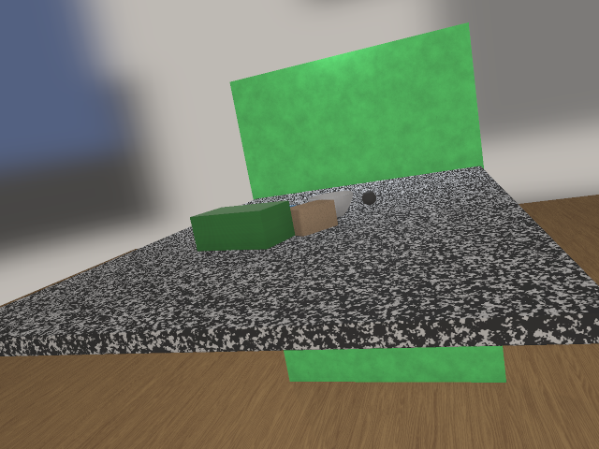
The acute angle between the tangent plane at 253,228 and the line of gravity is 0°.
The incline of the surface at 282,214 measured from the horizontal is 90°.
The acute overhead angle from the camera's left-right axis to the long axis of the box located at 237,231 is 32°.
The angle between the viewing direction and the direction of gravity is 80°.
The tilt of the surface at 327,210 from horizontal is 90°.
